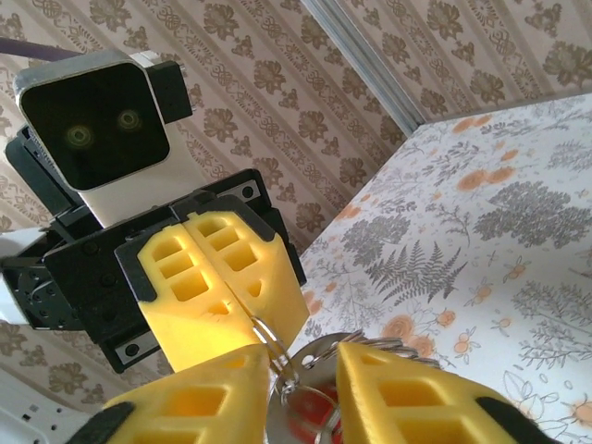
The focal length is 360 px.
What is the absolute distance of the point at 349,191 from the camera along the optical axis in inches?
32.55

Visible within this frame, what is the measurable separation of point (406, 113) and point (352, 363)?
822 mm

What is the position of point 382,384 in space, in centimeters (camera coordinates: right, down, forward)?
(1.6, 3.2, 7.1)

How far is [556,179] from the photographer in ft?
1.255

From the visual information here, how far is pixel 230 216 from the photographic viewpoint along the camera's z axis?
13.8cm

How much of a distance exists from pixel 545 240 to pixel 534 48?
0.327 m

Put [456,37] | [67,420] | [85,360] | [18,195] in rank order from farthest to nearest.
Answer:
[85,360]
[18,195]
[456,37]
[67,420]

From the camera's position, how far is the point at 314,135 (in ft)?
2.579

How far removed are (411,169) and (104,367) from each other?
712mm

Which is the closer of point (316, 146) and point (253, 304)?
point (253, 304)

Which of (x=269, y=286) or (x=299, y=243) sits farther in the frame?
(x=299, y=243)

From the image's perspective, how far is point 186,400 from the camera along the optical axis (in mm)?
70

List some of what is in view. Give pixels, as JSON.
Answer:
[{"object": "keyring", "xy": [265, 340]}]

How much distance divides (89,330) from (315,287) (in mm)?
462

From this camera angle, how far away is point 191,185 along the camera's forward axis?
17.1 cm

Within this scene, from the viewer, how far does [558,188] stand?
1.220 ft

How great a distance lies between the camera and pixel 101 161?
0.451ft

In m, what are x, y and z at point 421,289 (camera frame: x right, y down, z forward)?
(0.140, 0.078, 0.411)
